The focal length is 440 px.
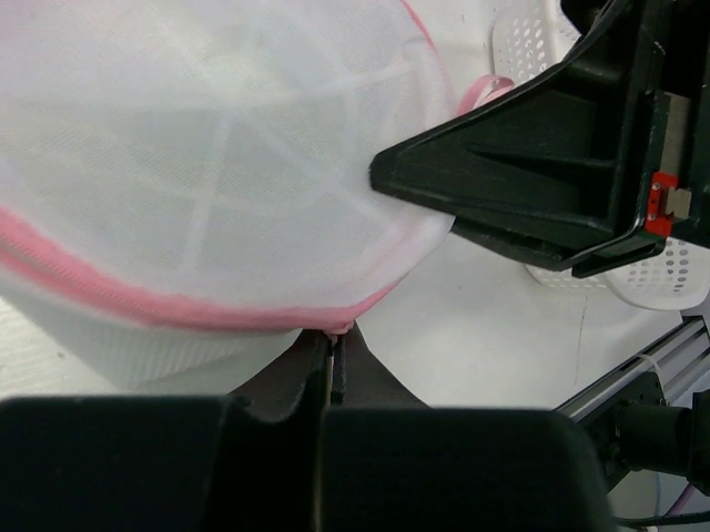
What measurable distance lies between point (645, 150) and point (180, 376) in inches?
9.47

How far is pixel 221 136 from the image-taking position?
0.137 m

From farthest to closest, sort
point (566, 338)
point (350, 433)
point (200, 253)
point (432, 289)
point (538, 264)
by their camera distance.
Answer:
1. point (566, 338)
2. point (432, 289)
3. point (538, 264)
4. point (200, 253)
5. point (350, 433)

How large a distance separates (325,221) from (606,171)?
3.69 inches

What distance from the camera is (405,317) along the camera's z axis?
0.334m

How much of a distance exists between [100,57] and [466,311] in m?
0.313

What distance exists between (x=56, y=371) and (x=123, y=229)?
14.0 centimetres

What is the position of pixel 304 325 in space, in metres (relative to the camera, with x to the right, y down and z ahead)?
(-0.014, 0.017, 0.128)

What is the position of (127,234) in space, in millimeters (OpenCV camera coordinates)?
(-62, -9, 118)

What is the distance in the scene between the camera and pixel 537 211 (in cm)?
14.4

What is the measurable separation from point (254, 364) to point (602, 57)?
0.233 metres

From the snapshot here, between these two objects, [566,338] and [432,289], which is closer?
[432,289]

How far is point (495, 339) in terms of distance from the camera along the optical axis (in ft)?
1.256

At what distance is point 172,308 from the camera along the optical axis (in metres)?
0.116

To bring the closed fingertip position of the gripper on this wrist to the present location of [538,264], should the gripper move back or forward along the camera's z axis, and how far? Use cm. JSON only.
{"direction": "forward", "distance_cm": 3.0}

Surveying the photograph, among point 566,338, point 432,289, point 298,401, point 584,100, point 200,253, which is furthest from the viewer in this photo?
point 566,338

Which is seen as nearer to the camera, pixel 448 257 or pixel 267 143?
pixel 267 143

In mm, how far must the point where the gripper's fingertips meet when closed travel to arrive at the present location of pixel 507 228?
69

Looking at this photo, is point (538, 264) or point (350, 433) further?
point (538, 264)

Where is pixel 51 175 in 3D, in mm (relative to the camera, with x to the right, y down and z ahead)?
(-79, -24, 112)

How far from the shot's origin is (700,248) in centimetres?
45.3

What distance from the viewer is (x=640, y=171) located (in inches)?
5.19

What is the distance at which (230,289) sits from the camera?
12.4cm

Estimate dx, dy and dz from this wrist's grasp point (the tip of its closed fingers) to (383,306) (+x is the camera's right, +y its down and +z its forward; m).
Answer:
(0.028, 0.010, 0.176)

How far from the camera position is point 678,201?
12.7 centimetres

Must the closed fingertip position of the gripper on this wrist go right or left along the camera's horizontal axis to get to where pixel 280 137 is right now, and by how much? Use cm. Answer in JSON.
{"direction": "left", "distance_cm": 1.8}

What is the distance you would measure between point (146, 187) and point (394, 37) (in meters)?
0.107
